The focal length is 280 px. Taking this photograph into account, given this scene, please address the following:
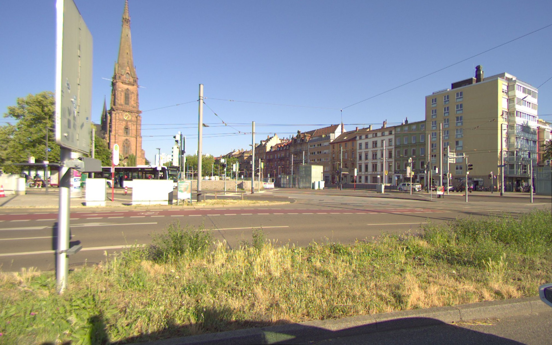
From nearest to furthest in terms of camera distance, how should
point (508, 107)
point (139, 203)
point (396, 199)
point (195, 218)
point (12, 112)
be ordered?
point (195, 218) → point (139, 203) → point (396, 199) → point (508, 107) → point (12, 112)

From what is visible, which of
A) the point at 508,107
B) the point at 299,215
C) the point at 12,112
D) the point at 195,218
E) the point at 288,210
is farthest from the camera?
the point at 12,112

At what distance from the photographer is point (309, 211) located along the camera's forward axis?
506 inches

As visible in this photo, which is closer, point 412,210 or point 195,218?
point 195,218

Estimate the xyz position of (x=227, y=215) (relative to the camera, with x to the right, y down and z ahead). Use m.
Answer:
(-1.93, 1.50, 10.87)

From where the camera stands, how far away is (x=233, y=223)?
9180mm

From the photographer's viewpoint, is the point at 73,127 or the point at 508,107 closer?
the point at 73,127

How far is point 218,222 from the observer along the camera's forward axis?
30.5 ft

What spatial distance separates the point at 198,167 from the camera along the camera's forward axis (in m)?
17.8

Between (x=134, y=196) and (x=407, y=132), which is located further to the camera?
(x=407, y=132)

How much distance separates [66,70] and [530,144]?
86.9 meters

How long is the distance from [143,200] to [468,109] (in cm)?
7064

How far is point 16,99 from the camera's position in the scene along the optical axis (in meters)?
67.5

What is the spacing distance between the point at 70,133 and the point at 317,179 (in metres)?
48.3

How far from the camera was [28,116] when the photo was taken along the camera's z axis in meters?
69.9

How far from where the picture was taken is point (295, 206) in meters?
14.8

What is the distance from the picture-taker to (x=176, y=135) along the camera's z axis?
66.6 ft

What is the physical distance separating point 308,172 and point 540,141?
61442 mm

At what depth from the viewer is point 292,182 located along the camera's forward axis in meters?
66.7

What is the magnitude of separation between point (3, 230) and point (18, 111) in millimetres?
80203

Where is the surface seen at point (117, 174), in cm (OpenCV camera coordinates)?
(-2132, -1, 3756)

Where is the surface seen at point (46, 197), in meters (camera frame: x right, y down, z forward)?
(-13.80, 1.31, 16.85)

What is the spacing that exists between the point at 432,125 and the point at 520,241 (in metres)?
73.6
